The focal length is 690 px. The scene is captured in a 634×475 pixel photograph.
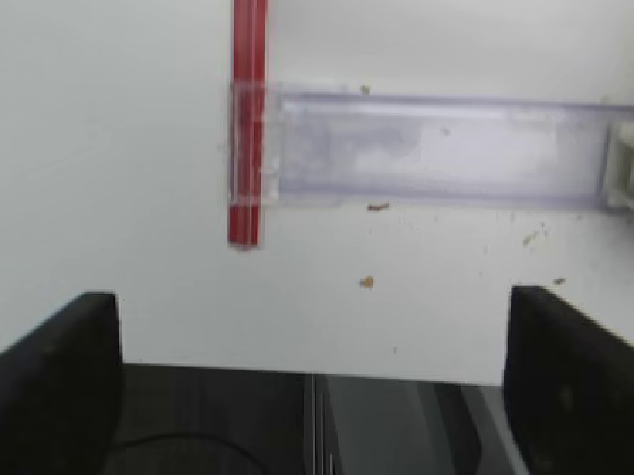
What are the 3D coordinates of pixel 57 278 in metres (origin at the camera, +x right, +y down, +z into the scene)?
(-0.089, 0.014, 0.241)

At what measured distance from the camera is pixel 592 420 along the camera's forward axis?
9.2cm

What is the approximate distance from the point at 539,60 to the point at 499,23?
1.7 cm

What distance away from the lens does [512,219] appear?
0.765 feet

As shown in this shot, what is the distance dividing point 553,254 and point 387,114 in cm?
7.5

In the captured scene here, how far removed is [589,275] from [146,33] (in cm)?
16.7

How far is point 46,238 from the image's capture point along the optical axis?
0.772ft

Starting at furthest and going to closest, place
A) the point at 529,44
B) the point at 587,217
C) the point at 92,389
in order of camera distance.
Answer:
1. the point at 587,217
2. the point at 529,44
3. the point at 92,389

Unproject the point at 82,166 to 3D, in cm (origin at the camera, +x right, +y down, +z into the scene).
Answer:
(-7.7, -2.3, 22.6)

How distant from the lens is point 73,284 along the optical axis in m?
0.24

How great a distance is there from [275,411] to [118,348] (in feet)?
3.48

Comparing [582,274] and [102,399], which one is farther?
[582,274]

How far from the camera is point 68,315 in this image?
10.7 centimetres

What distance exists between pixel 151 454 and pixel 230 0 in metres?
1.11

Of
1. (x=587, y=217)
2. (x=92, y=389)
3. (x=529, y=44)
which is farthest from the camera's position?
(x=587, y=217)

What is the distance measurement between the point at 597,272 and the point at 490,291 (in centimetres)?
3.6

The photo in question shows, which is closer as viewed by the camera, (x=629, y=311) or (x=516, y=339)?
(x=516, y=339)

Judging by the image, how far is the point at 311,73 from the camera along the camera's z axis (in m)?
0.21

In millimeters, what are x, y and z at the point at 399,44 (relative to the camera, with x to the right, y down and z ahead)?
(26, -60, 212)

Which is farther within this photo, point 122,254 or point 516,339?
point 122,254

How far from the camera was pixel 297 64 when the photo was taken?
21.4 centimetres

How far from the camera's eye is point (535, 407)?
110 mm

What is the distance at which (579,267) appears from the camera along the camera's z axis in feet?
0.79
